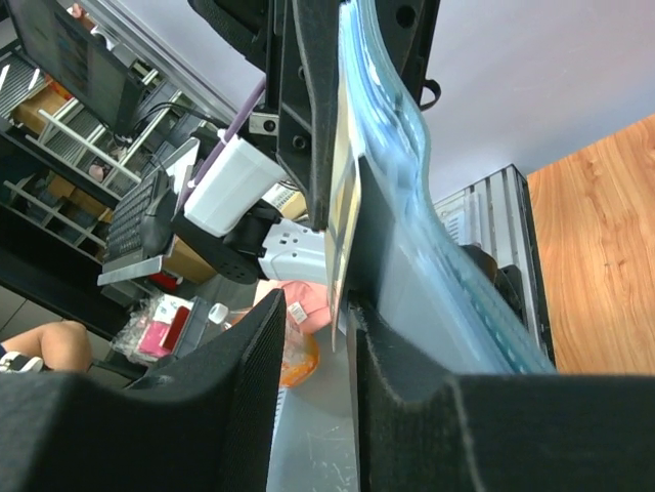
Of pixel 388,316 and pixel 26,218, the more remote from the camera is pixel 26,218.
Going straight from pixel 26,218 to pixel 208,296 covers 201.4cm.
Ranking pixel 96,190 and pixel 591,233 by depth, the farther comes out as pixel 96,190.
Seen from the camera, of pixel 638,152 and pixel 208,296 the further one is pixel 208,296.
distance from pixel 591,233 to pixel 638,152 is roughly 12.6cm
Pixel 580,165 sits 60.0cm from the camera.
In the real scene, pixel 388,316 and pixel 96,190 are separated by 461.3cm, point to point.
